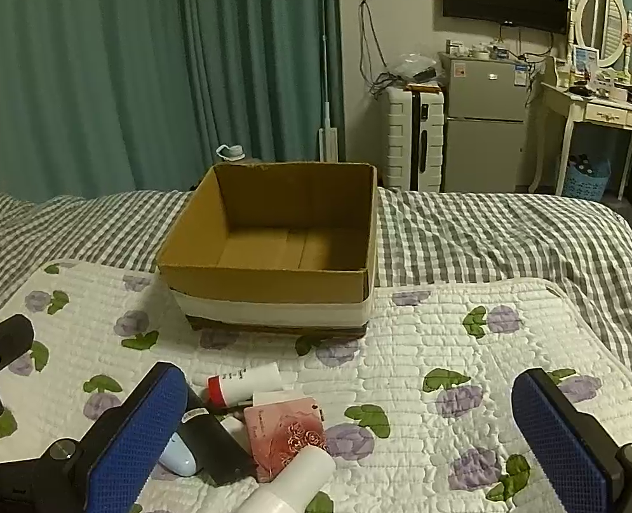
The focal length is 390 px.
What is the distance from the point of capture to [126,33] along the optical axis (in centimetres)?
143.5

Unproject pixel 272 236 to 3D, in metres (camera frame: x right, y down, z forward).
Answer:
(-0.062, -0.029, 0.563)

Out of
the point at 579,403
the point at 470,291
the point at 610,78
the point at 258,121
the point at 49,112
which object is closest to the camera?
the point at 579,403

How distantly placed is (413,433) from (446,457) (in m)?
0.040

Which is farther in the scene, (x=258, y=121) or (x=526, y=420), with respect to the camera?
(x=258, y=121)

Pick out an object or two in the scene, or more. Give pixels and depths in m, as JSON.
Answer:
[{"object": "dressing table", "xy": [599, 114], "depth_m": 1.465}, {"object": "pink box", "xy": [285, 438], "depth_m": 0.316}, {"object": "fridge", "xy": [485, 114], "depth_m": 1.677}]

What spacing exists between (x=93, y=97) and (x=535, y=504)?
173.7 cm

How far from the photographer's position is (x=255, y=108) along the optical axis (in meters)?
2.243

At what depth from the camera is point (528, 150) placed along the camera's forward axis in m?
1.993

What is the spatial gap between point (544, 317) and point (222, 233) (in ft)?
1.452

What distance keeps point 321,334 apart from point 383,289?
0.340 ft

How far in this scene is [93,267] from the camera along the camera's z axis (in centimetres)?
52.6

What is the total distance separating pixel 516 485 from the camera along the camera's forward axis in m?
0.243

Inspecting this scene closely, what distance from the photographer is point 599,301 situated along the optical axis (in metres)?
0.420

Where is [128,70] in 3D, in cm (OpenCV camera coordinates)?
(-87.7, -84.4, 150.6)

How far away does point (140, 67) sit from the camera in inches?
62.68

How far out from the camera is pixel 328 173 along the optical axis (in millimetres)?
497

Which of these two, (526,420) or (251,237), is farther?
(251,237)
